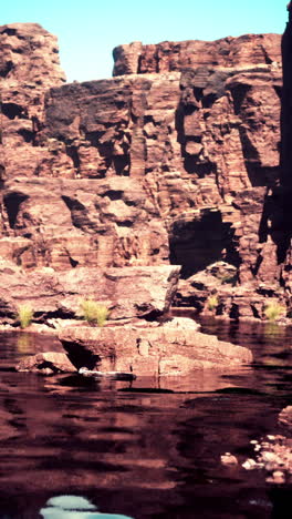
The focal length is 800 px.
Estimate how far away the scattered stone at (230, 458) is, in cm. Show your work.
Opposite edges: (220, 459), (237, 459)
Actual size ≈ 40.7 cm
Size in the image = 237 − 220 = 17 px
Distance = focal length × actual size / size in the image = 800 × 40.7 / 17 = 1915.3 cm
